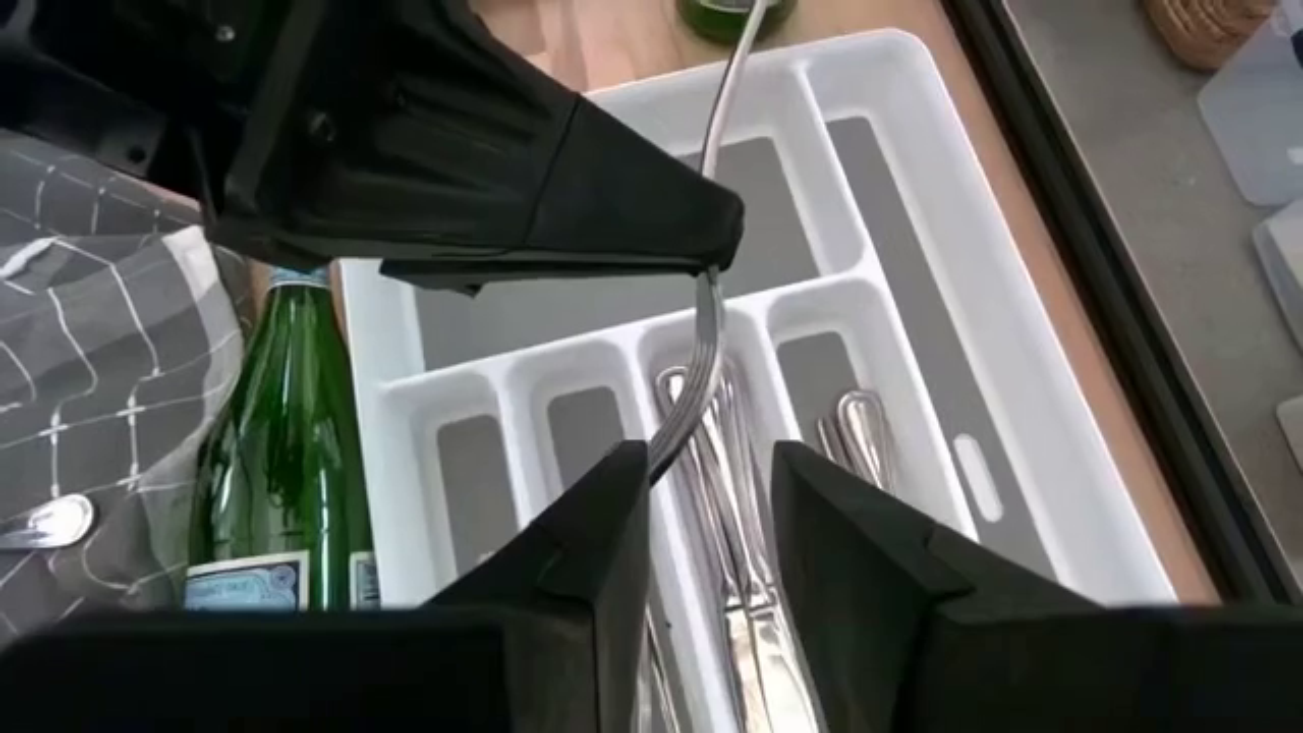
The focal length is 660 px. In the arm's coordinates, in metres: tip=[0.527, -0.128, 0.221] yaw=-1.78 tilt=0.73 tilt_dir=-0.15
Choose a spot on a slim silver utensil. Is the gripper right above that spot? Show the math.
Slim silver utensil: pixel (51, 526)
Spot straight below the gripper: (695, 567)
Offset right in the image ≈ -0.283 m
Offset up in the image ≈ 0.015 m
Image right, in the arm's axes = (cos(yaw), sin(yaw)) = (cos(-1.78), sin(-1.78)) = (-0.208, -0.978)
Image up, in the arm's axes = (-sin(yaw), cos(yaw)) = (0.978, -0.208)
Move = offset right × image right + offset up × image up = -0.283 × (-0.208, -0.978) + 0.015 × (0.978, -0.208) = (0.074, 0.274) m
Target = tip + move = (0.527, -0.128) + (0.074, 0.274) = (0.601, 0.146) m
Distance to move = √(0.074² + 0.274²) = 0.284 m
Lined up (within 0.02 m)? 0.284 ≥ 0.02, so no
